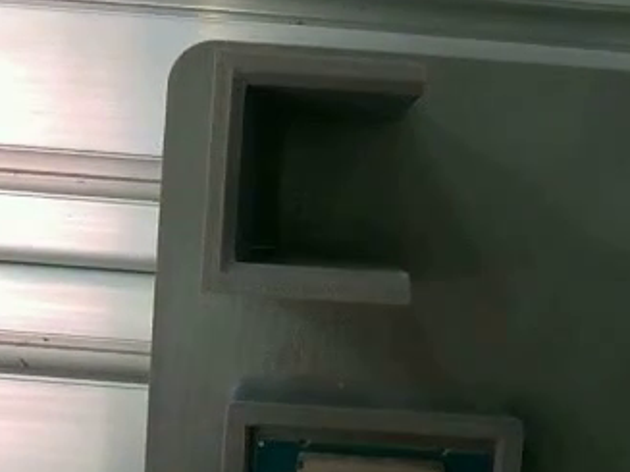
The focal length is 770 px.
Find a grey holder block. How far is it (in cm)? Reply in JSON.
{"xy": [264, 234], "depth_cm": 15.5}
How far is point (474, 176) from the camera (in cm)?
15.7
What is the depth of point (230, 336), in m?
0.16
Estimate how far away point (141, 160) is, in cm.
16.2
